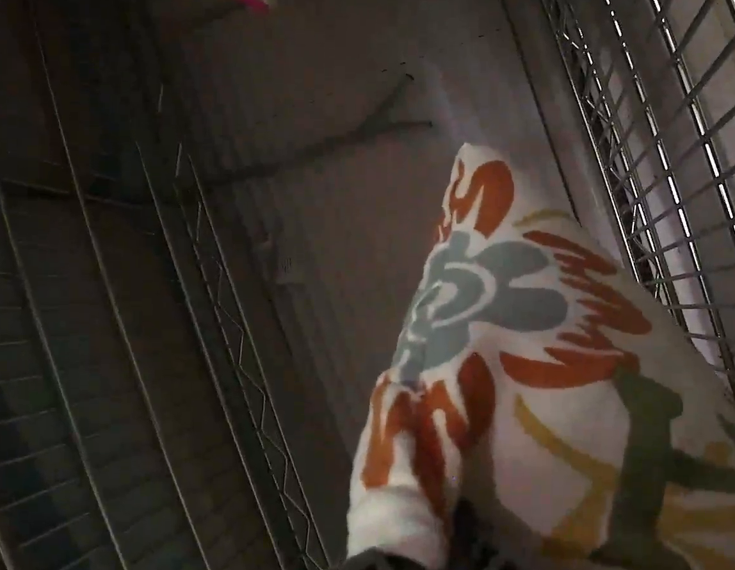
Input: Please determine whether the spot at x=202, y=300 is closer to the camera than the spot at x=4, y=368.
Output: no
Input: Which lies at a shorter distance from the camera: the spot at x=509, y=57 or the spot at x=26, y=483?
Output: the spot at x=26, y=483
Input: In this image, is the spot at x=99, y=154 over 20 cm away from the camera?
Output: yes
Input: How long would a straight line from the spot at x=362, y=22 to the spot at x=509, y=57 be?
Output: 16.1 cm
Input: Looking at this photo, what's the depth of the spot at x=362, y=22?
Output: 68.9 cm
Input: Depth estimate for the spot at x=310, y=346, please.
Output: 70.4 cm
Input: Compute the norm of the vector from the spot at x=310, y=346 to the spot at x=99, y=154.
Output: 30.7 cm
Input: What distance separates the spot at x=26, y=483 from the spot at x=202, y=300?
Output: 25.6 cm
